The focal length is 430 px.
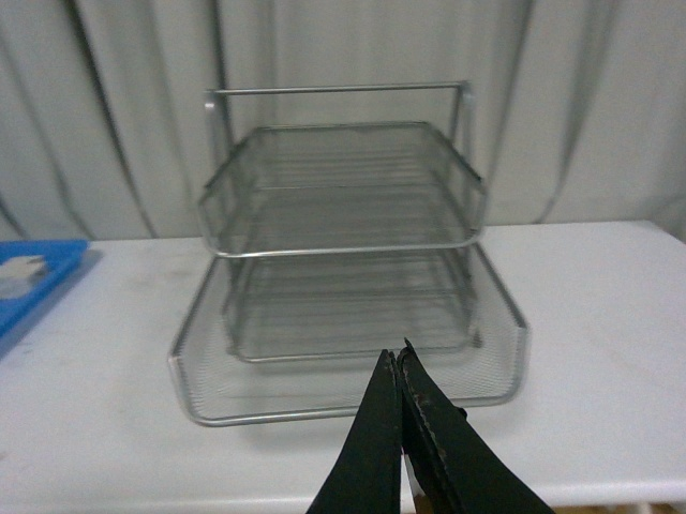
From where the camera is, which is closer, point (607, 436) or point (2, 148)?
point (607, 436)

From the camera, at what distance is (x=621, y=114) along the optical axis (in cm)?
61.2

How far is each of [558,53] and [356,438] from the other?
0.656m

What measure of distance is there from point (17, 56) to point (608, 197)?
89.4 centimetres

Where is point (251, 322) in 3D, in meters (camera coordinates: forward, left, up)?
(0.531, 0.114, -0.075)

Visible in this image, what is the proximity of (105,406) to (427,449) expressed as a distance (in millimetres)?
456

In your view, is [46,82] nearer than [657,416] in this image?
No

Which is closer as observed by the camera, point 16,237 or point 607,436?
point 607,436

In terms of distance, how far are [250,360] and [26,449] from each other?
0.711 feet

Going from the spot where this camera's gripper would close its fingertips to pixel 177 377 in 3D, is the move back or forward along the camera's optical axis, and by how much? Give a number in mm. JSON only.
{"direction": "forward", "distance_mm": 194}

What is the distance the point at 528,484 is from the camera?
34.8 cm

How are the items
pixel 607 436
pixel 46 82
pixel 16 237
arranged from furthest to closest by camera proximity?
1. pixel 16 237
2. pixel 46 82
3. pixel 607 436

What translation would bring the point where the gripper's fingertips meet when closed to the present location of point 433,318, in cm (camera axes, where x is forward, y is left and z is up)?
(43.0, -10.4, -4.8)

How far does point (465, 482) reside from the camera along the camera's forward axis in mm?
61

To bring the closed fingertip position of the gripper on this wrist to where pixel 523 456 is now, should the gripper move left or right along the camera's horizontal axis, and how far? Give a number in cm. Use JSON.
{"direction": "right", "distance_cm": 14.9}

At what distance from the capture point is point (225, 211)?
17.56 inches

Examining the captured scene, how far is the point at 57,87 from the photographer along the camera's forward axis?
586 mm

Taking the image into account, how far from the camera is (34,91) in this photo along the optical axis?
58.8 centimetres

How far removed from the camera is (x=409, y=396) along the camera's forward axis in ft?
0.263

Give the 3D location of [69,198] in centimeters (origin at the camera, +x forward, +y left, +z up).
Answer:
(69.1, 44.8, 10.4)

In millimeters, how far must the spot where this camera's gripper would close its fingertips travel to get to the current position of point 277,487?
306

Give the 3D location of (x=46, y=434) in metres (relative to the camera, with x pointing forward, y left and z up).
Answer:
(0.404, 0.284, -0.165)

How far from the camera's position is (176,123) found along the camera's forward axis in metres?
0.621

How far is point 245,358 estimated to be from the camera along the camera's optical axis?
478 mm

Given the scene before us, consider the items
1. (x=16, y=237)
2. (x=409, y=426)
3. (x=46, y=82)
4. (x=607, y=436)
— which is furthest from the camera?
(x=16, y=237)

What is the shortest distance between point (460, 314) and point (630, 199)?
0.406 metres

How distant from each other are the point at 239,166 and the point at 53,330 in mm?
317
